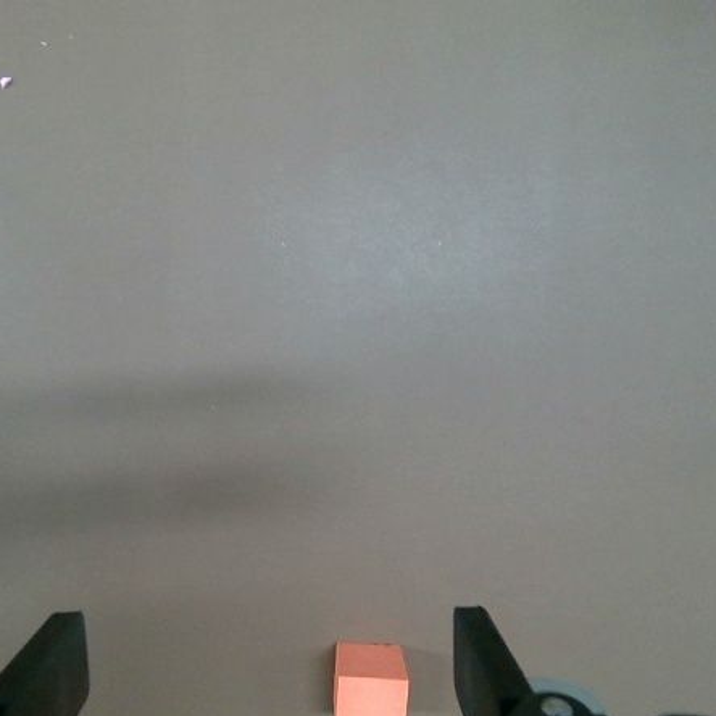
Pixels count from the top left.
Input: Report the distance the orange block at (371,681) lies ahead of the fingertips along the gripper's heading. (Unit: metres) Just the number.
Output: 0.35
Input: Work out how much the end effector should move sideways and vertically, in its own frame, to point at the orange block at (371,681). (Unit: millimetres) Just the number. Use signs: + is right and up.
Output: (+65, -237)
